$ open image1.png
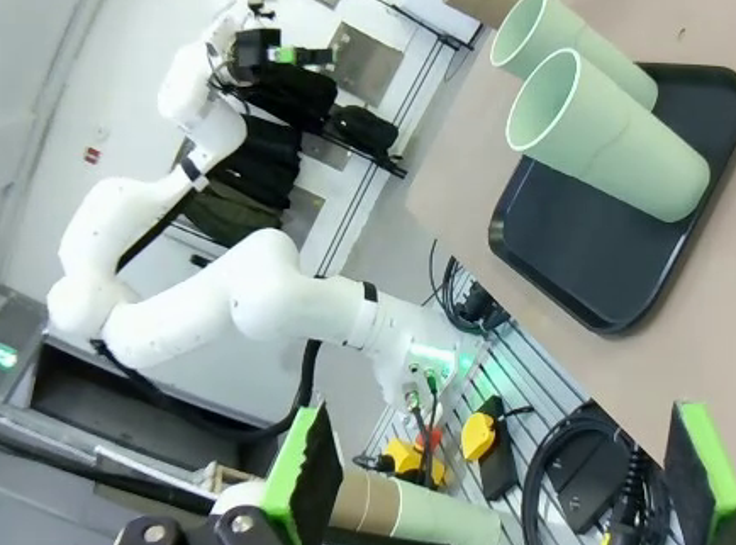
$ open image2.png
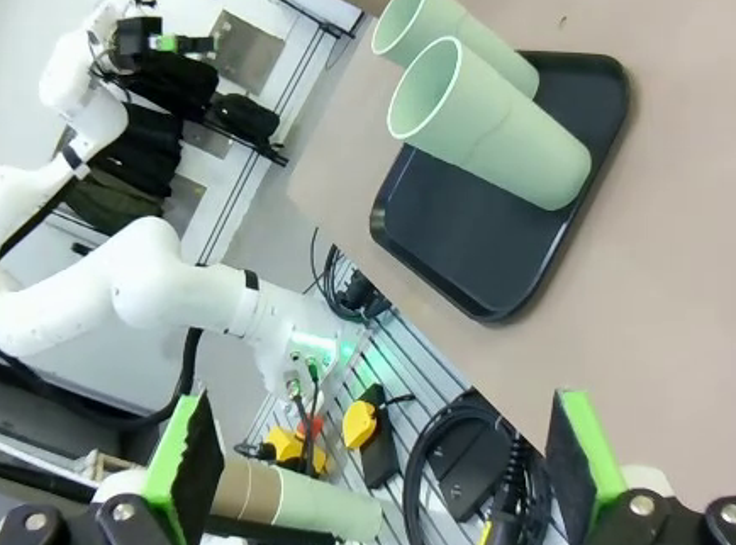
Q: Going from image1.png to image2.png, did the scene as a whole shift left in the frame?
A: Yes.
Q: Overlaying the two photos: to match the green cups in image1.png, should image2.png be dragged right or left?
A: Right.
